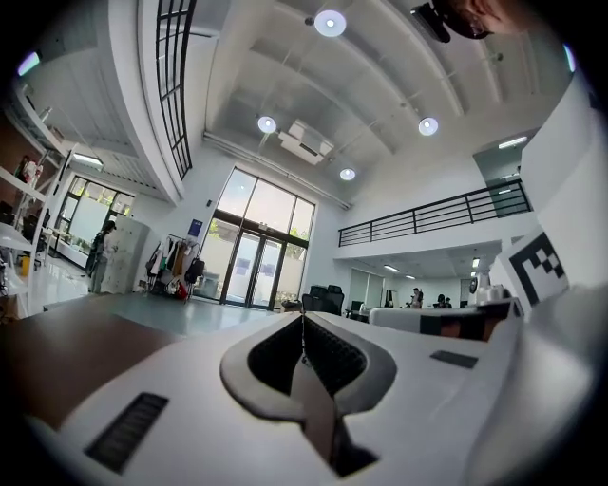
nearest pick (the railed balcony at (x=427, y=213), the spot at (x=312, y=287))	The spot at (x=312, y=287)
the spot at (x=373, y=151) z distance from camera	4.4 m
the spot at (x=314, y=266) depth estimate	5.1 m
